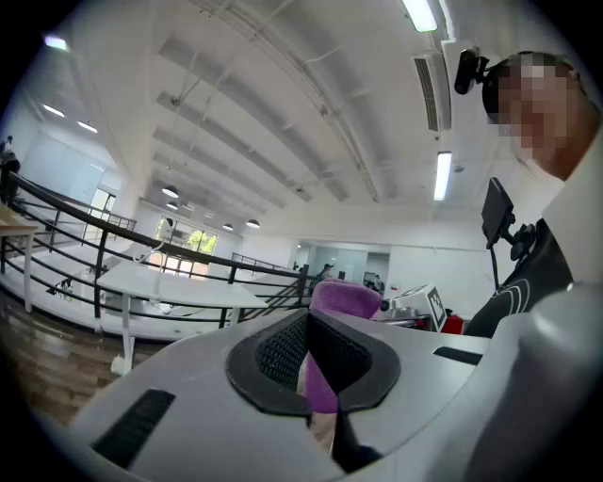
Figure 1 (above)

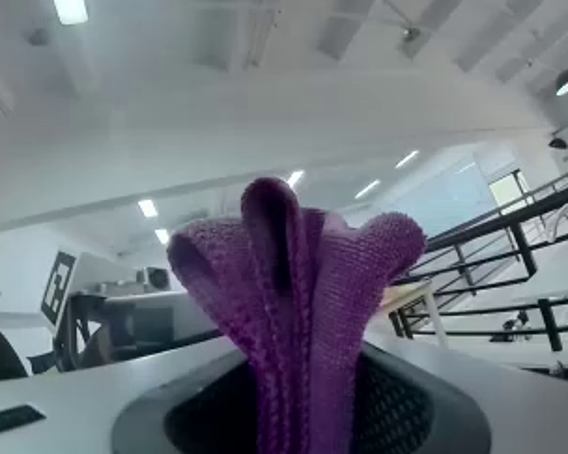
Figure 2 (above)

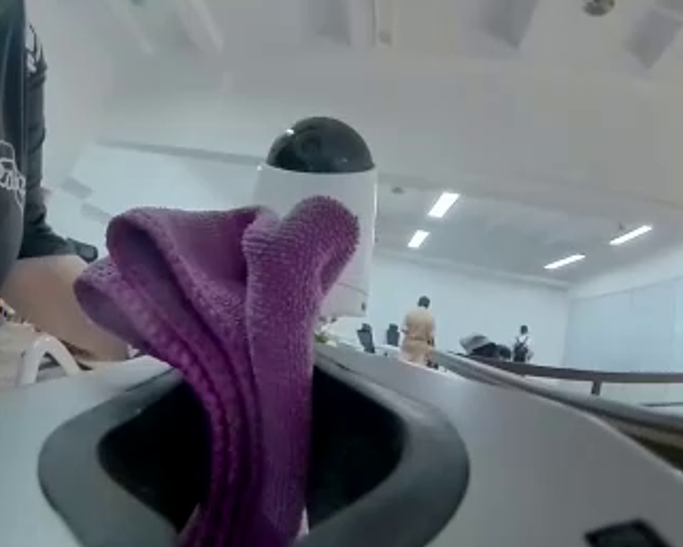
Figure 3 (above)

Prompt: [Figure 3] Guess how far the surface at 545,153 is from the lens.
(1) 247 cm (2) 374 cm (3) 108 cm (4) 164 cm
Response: 1

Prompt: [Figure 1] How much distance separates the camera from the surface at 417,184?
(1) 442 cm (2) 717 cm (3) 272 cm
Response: 3

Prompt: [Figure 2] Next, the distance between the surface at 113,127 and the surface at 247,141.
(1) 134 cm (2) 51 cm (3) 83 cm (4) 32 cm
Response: 1

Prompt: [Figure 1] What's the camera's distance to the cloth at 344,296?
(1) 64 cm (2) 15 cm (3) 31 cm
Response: 2

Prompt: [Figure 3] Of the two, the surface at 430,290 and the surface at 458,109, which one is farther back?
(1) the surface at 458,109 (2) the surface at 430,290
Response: 2

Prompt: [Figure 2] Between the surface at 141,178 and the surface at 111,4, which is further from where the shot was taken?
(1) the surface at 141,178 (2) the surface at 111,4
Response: 1

